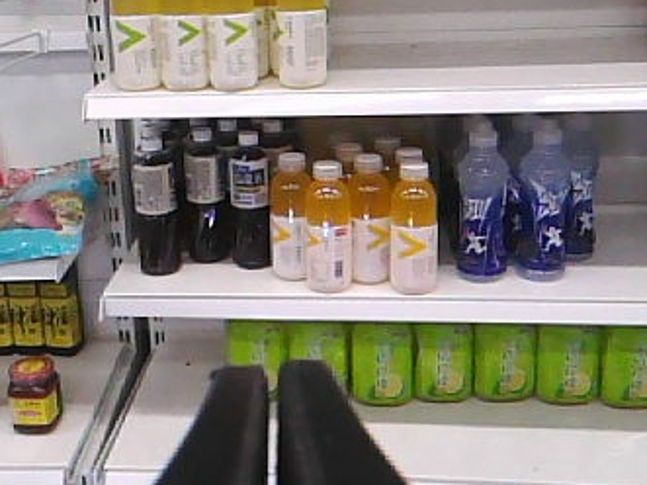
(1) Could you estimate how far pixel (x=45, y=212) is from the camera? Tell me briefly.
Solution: Pixel (x=45, y=212) has a depth from the camera of 133 cm.
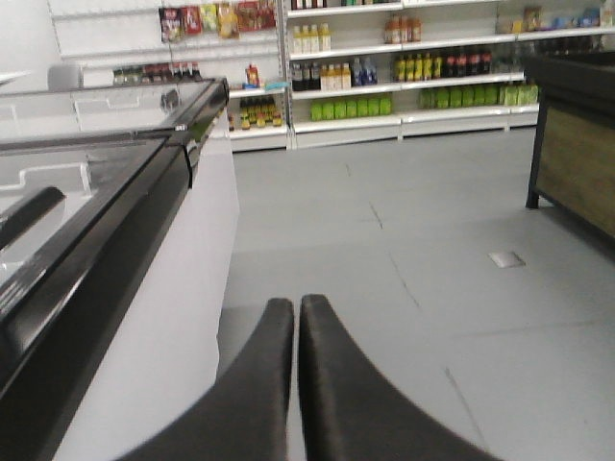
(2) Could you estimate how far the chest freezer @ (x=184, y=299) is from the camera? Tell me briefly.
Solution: The chest freezer @ (x=184, y=299) has a depth from the camera of 82 cm.
